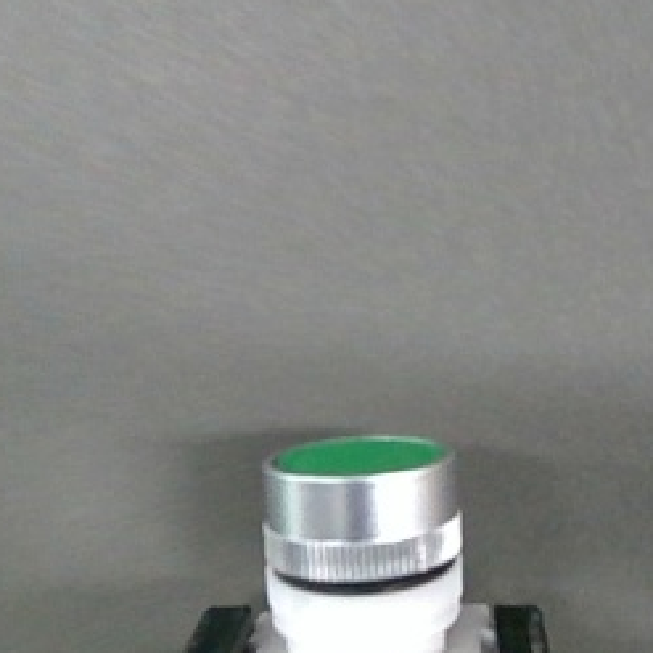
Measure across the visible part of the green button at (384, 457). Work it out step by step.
Real span: about 2.4 cm
Endpoints: (278, 457), (445, 457)
Span in the image = 445 - 278 = 167 px
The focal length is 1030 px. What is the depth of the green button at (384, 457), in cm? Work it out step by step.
Depth = focal length * real span / span in the image = 1030 * 2.4 / 167 = 14.8 cm
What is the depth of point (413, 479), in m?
0.14
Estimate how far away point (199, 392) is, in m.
0.17
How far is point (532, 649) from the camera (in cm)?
14.3
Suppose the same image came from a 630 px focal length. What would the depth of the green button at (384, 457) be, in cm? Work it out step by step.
Depth = focal length * real span / span in the image = 630 * 2.4 / 167 = 9.1 cm
